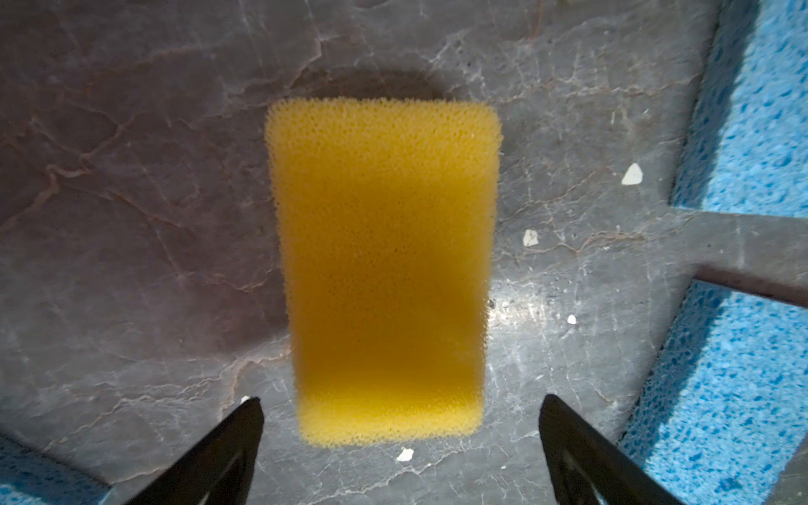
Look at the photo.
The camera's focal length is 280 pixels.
Prompt: To reach the blue sponge @ (716, 428) in this image, which way should the thick yellow sponge @ (385, 171) go vertically?
Response: down

Prompt: Should a helper move the blue sponge @ (716, 428) left or right, as seen here, to put it in line with the gripper?
Response: left

Prompt: Against the blue sponge @ (716, 428) as a reference, what is the depth of the thick yellow sponge @ (385, 171) relative to the camera? Answer farther or closer.
Response: closer

